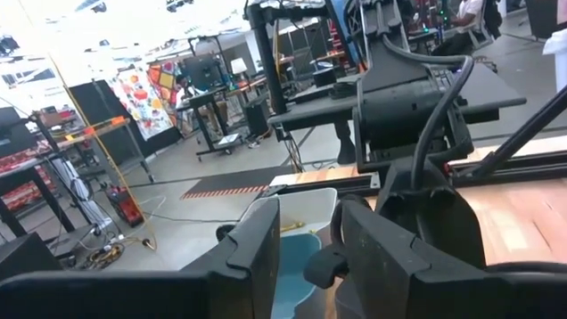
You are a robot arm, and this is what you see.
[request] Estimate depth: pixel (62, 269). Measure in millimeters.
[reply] 2298 mm.
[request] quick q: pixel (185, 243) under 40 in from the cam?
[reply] No.
